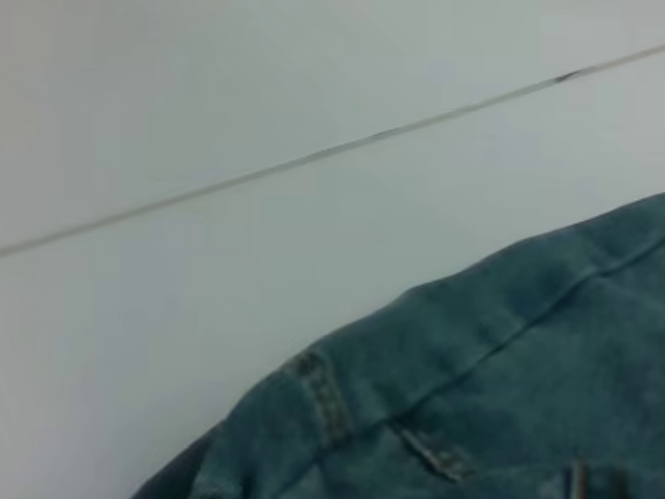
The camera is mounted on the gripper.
How far is the surface at column 273, row 276 from where the picture was taken, in inches?
Answer:
about 14 inches
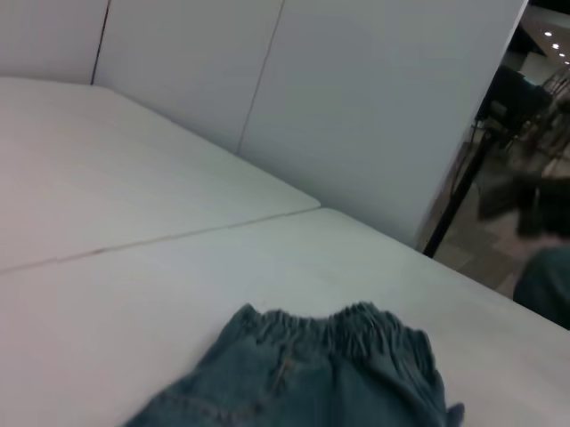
How far is the waist at column 348, row 325 from where the picture was taken, in inches?
Answer:
about 16 inches
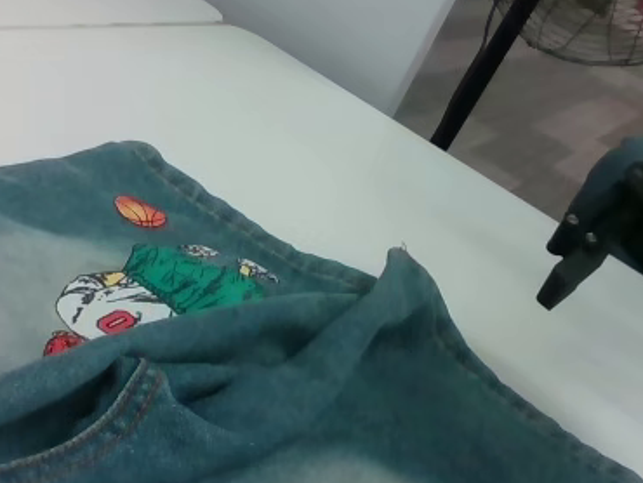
How far is the surface at column 237, row 450 from where the picture was taken, in inches?
Answer:
about 15 inches
